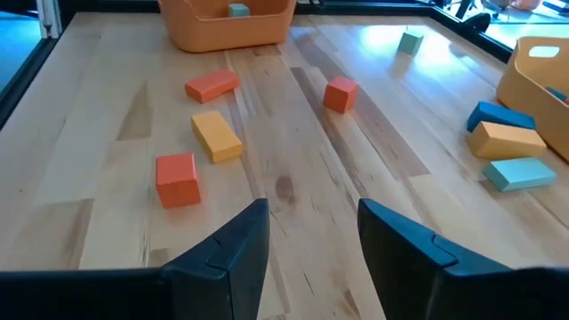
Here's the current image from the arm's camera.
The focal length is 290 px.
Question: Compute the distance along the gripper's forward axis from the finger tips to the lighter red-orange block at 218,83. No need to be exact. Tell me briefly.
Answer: 26cm along the approach axis.

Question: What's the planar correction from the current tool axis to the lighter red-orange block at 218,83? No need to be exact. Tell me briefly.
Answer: Approximately 10cm to the left and 2cm up.

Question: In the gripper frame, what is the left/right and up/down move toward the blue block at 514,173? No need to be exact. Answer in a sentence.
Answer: It's 21cm to the right and 6cm down in the gripper's frame.

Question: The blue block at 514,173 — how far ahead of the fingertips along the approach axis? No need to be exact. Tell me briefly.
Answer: Approx. 17cm.

